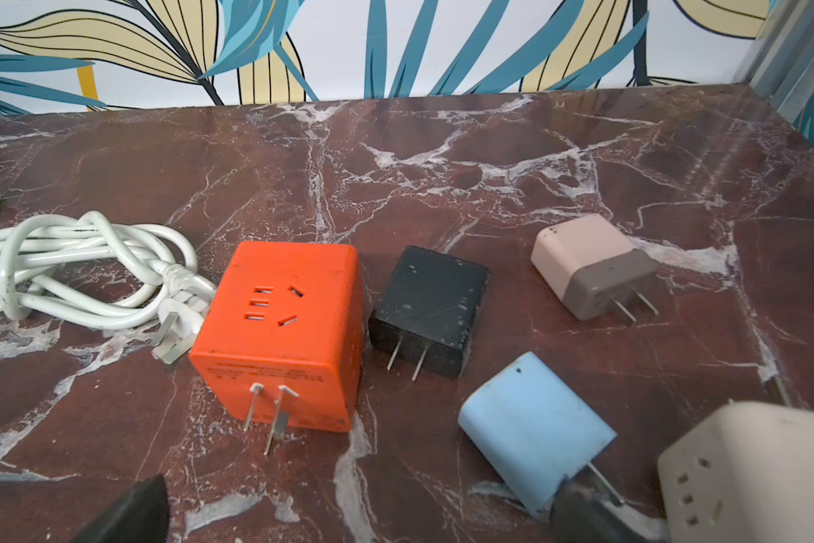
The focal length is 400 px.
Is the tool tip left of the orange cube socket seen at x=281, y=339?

No.

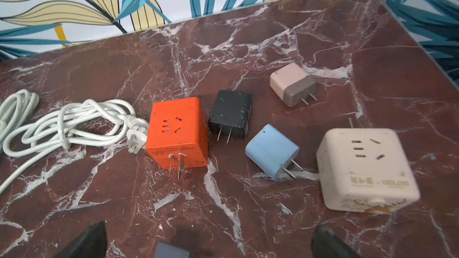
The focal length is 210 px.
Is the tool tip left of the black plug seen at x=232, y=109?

Yes.

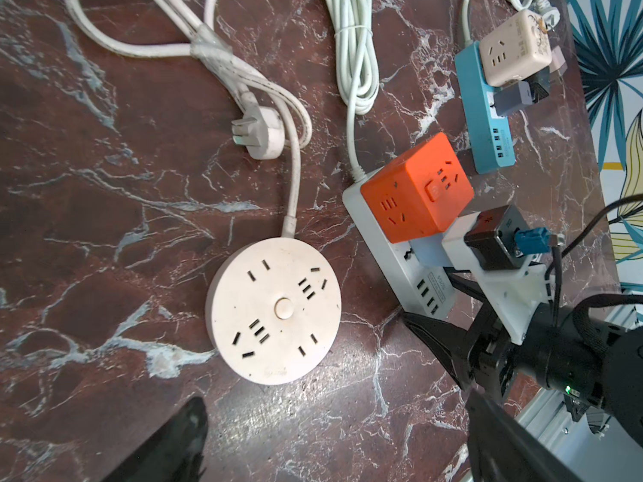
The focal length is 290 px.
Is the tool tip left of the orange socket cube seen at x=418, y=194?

Yes.

